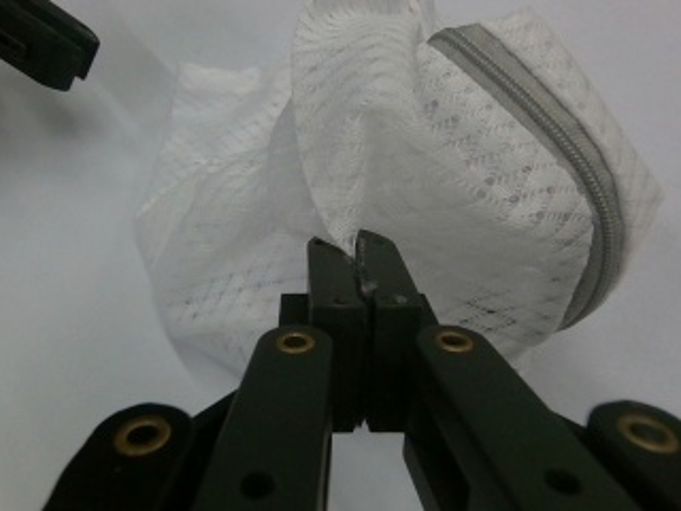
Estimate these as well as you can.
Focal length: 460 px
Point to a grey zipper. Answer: (573, 143)
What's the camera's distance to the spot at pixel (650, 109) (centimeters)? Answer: 23.5
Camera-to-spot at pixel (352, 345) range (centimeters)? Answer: 8.1
